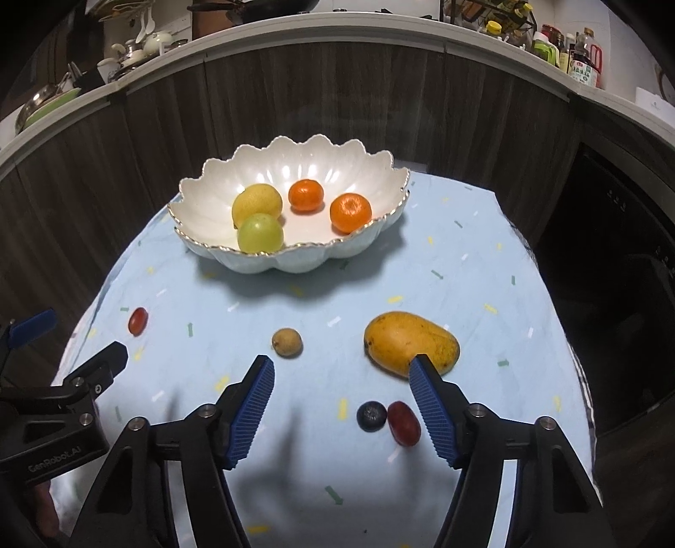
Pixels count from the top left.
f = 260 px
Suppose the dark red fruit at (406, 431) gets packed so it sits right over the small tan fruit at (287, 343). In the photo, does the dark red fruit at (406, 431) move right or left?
left
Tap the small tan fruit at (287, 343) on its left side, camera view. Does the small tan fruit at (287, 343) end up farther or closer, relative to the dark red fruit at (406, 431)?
closer
